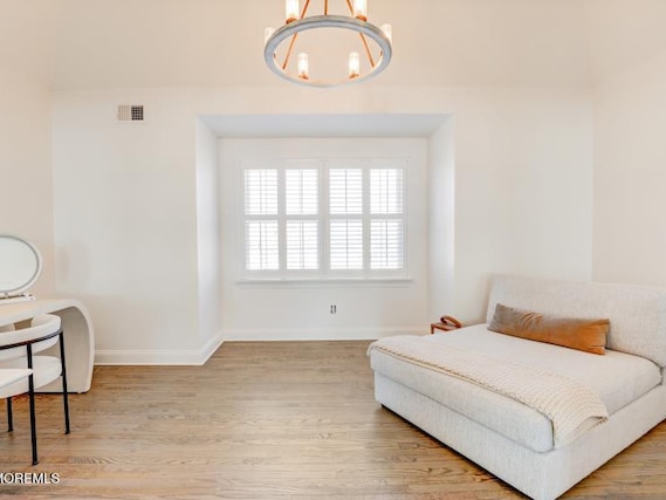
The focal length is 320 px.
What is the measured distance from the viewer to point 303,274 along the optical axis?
4150 mm

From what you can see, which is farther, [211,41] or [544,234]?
[544,234]

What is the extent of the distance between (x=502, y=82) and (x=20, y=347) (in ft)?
14.8

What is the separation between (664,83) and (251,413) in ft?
14.1

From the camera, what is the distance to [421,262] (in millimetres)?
4232

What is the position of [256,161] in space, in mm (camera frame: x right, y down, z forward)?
(-975, -1129, 4044)

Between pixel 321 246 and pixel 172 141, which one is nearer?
pixel 172 141

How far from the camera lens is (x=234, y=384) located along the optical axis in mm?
2863

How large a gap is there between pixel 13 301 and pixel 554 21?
5.14 m

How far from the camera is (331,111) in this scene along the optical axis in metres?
3.30

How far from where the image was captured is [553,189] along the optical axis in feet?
11.3

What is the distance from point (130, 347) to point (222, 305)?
1123mm

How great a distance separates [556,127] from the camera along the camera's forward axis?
3.44 meters

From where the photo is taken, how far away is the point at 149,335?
327 centimetres

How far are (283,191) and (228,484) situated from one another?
3.11 m

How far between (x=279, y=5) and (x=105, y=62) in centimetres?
175

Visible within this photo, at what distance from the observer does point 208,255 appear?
3.63 metres

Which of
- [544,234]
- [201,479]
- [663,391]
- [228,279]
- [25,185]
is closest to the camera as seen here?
[201,479]

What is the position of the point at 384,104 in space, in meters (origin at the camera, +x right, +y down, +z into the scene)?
(0.52, -1.49, 3.34)

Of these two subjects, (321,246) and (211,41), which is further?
(321,246)

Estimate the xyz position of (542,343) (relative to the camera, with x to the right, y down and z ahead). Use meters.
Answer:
(1.55, 0.70, 2.48)

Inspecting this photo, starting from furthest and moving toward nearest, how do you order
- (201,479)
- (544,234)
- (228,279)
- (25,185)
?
1. (228,279)
2. (544,234)
3. (25,185)
4. (201,479)

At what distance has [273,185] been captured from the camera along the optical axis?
161 inches
